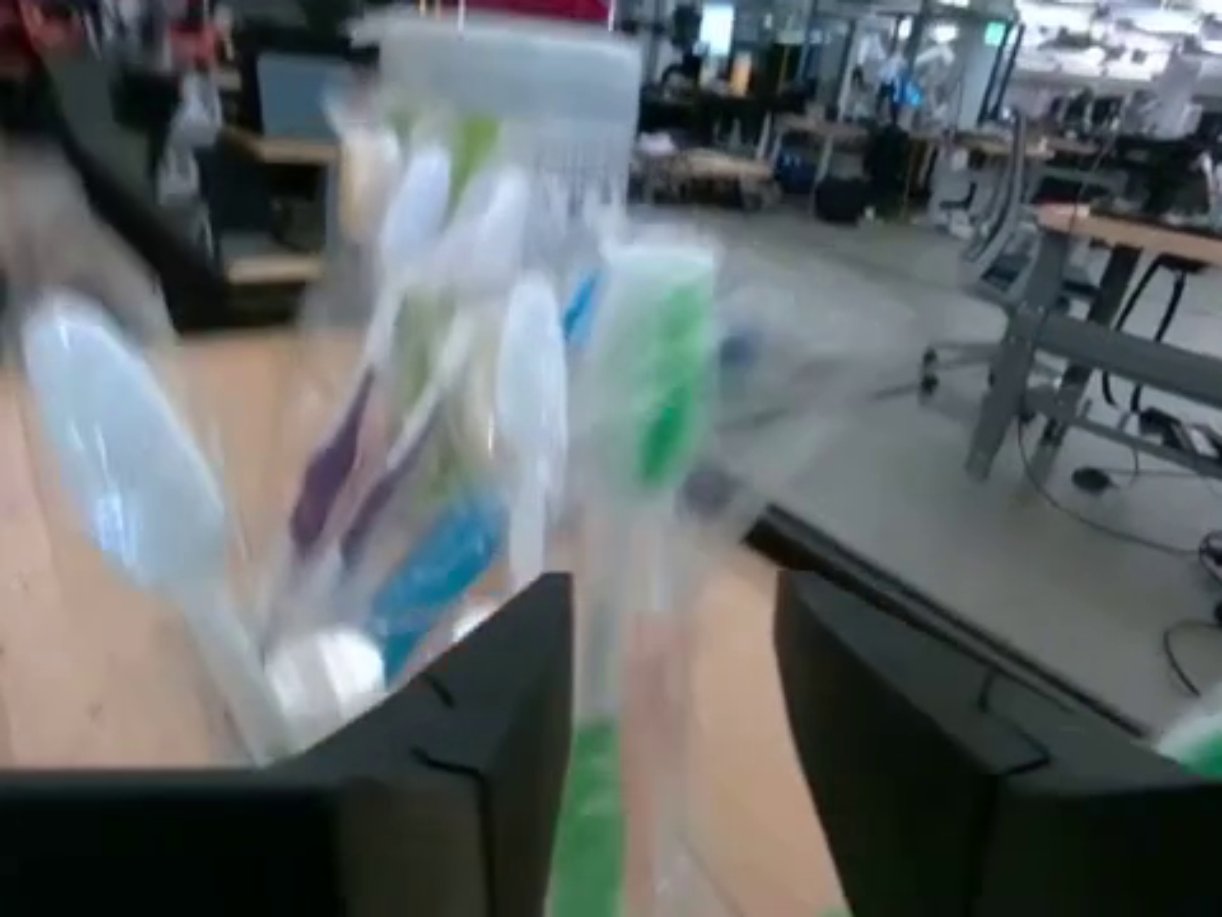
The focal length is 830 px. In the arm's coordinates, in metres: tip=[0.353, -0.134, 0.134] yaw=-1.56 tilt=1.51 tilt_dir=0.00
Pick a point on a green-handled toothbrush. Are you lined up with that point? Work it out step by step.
Green-handled toothbrush: at (637, 447)
Where the gripper would land if it went straight down: below the picture
Error right in the picture: about -0.004 m
Error up in the picture: about 0.044 m
Picture right, in the arm's axes = (cos(yaw), sin(yaw)) = (cos(-1.56), sin(-1.56)) = (0.011, -1.000)
Picture up, in the arm's axes = (-sin(yaw), cos(yaw)) = (1.000, 0.011)
Move = error right * picture right + error up * picture up = -0.004 * (0.011, -1.000) + 0.044 * (1.000, 0.011) = (0.044, 0.004) m
Target = tip + move = (0.353, -0.134) + (0.044, 0.004) = (0.397, -0.130) m
Distance to move = sqrt(0.044^2 + 0.004^2) = 0.044 m
Lined up (within 0.02 m)? 0.044 >= 0.02, so no
